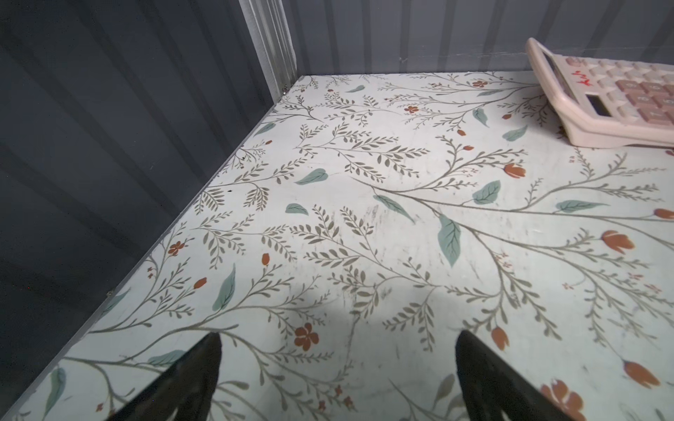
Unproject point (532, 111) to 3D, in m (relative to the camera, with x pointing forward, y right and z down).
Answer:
(0.236, 0.195, -0.092)

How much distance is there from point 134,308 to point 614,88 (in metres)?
0.42

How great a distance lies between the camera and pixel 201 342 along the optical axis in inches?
3.32

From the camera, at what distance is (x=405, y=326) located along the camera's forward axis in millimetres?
138

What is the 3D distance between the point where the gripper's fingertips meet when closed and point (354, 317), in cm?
5.4

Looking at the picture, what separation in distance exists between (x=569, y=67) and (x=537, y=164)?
0.11 m

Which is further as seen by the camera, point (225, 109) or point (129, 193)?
point (225, 109)

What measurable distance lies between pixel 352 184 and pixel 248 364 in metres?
0.15

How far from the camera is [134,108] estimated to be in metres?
0.24

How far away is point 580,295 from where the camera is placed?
0.13 meters

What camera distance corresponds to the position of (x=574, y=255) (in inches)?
5.81

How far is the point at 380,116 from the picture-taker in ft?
0.92

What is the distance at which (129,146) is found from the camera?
239 mm

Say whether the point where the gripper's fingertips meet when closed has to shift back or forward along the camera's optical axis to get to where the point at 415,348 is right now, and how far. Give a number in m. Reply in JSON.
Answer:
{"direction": "forward", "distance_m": 0.036}

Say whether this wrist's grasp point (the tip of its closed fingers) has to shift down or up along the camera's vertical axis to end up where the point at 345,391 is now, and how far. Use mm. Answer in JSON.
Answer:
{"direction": "down", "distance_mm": 38}

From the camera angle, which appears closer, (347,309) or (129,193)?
(347,309)

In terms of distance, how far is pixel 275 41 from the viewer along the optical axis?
15.45 inches

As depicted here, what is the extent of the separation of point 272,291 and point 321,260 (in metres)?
0.04

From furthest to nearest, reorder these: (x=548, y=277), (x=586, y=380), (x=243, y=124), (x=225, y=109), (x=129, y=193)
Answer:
(x=243, y=124), (x=225, y=109), (x=129, y=193), (x=548, y=277), (x=586, y=380)

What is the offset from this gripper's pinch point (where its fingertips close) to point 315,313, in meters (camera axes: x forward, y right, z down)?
(0.057, -0.013, 0.011)

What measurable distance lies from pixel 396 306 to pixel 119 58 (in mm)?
316

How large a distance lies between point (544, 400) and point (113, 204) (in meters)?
0.33

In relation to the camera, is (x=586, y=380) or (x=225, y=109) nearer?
(x=586, y=380)

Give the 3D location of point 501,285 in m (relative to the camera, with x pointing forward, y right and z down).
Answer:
(0.144, 0.100, 0.043)

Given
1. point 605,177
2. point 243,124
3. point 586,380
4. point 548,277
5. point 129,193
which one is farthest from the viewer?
point 243,124

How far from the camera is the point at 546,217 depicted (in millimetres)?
166

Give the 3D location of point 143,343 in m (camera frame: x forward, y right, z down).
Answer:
(0.156, -0.128, 0.082)
